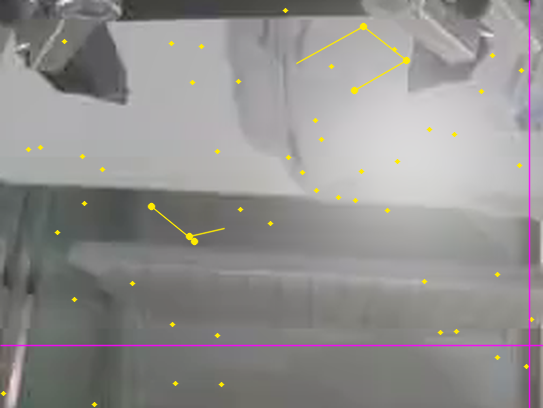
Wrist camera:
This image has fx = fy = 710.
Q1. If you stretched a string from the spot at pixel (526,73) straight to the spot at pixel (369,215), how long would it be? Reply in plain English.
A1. Close to 115.9 cm.

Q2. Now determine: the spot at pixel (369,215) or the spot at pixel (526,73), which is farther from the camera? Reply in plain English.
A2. The spot at pixel (369,215) is further away.

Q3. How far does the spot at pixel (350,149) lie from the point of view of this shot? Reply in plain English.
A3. The depth is 59.9 cm.

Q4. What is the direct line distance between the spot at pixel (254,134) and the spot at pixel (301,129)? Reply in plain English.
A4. About 4.0 cm apart.

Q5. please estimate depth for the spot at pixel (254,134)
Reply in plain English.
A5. It's 58.4 cm away.

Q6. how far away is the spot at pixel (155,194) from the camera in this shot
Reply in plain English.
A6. 164.6 cm or so.

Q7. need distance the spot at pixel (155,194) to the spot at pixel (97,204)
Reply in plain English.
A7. Approximately 22.1 cm.

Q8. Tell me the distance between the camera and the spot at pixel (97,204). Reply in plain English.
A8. Around 144.3 cm.

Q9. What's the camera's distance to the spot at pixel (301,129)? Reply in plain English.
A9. The spot at pixel (301,129) sits about 57.1 cm away.

